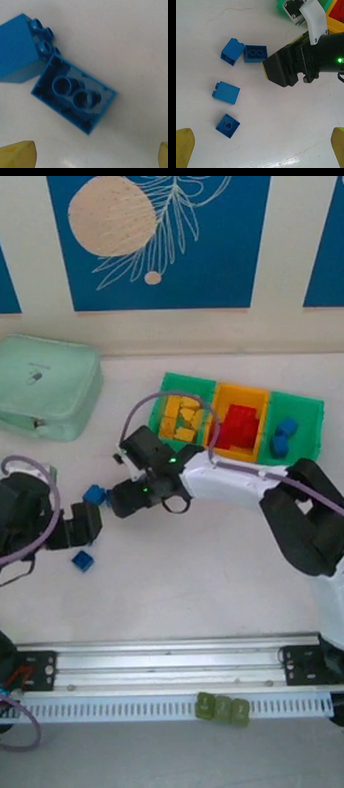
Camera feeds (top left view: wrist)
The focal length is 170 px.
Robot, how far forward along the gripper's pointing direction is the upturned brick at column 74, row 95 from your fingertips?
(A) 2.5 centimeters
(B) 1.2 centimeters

A

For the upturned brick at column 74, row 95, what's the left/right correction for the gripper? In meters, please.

left by 0.015 meters

